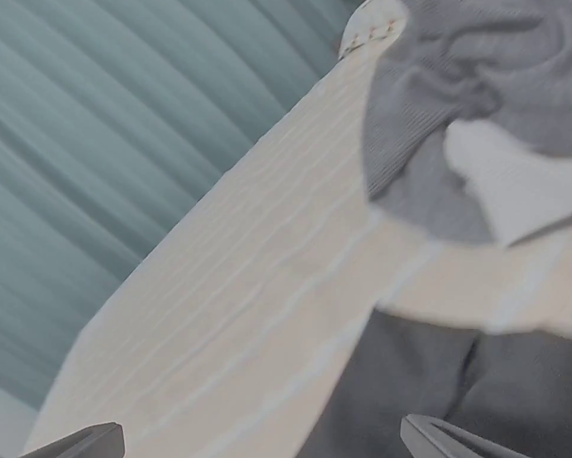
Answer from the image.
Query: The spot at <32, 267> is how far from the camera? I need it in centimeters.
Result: 127
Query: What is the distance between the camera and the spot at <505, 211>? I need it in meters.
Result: 0.17
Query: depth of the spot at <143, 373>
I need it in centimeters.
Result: 39
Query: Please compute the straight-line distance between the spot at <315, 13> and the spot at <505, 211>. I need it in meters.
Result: 1.41
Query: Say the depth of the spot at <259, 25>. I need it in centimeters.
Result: 119
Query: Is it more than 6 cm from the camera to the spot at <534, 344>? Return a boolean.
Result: True
